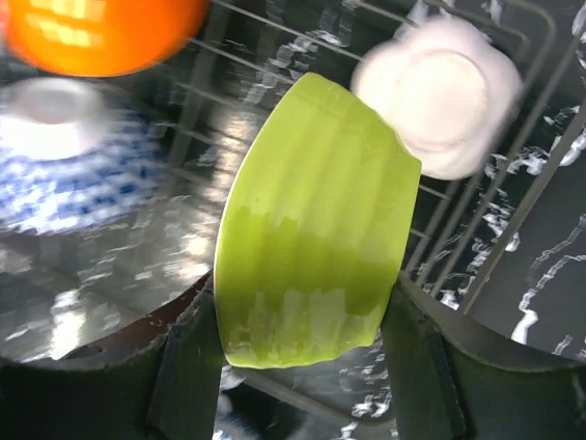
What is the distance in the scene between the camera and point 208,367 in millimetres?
108

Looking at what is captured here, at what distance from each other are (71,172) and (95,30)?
8.1 centimetres

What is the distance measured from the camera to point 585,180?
26.4 centimetres

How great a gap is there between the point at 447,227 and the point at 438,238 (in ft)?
0.03

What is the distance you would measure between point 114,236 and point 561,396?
375 millimetres

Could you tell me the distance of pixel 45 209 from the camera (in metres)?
0.25

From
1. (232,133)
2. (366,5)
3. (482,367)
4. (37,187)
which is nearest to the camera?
(482,367)

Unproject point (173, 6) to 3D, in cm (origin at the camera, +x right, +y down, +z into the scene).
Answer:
(-6.8, -12.2, 23.3)

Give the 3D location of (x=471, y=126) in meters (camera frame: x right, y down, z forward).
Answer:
(0.096, -0.051, 0.214)

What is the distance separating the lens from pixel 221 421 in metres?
0.35

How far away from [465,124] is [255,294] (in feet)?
0.54

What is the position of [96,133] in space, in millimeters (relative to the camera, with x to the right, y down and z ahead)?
(-120, -53, 253)

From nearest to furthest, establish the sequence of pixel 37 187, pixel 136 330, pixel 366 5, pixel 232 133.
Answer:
pixel 136 330 → pixel 37 187 → pixel 366 5 → pixel 232 133

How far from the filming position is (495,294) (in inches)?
11.65

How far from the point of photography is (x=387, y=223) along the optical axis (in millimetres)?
115

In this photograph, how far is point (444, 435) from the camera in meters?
0.07

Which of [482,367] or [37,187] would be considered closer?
[482,367]

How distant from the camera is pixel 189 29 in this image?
0.25 metres

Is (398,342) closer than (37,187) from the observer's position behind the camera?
Yes

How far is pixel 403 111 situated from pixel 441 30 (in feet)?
0.16

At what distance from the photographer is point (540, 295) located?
0.29 metres

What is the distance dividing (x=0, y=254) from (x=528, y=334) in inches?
18.88

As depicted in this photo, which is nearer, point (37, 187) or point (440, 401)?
point (440, 401)
